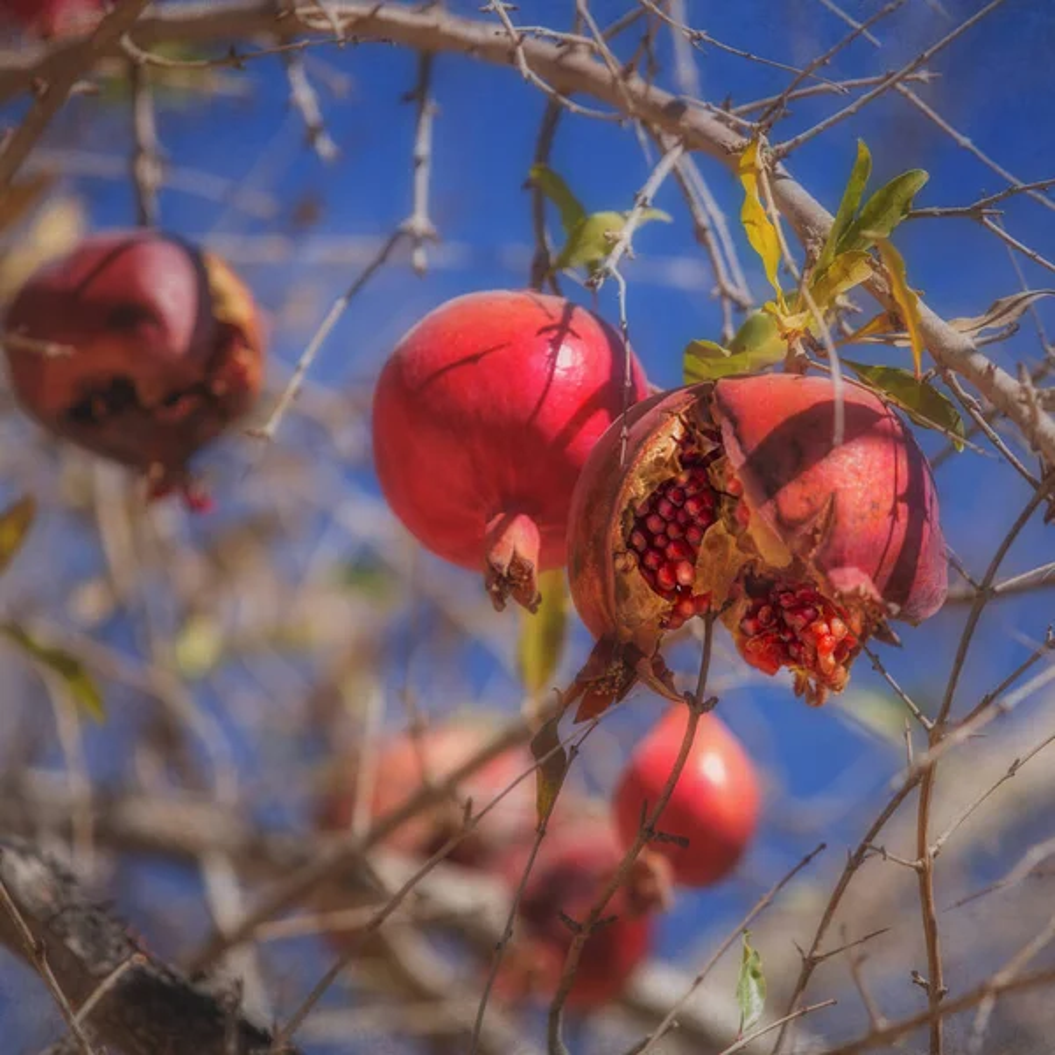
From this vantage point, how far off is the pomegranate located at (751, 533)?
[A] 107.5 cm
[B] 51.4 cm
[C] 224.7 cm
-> [B] 51.4 cm
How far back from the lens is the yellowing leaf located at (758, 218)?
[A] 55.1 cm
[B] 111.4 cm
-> [A] 55.1 cm
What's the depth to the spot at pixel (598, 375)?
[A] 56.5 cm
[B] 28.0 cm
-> [A] 56.5 cm
